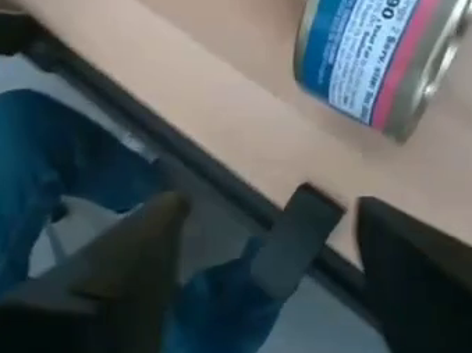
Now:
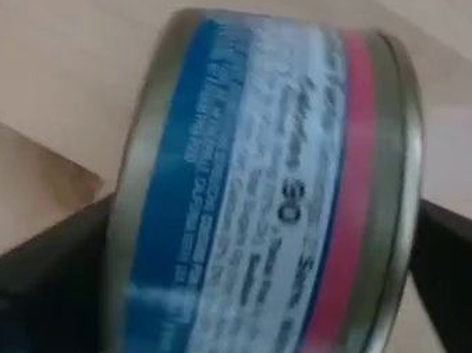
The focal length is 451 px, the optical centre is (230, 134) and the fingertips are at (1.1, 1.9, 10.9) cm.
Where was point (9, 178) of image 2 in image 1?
[266, 12]
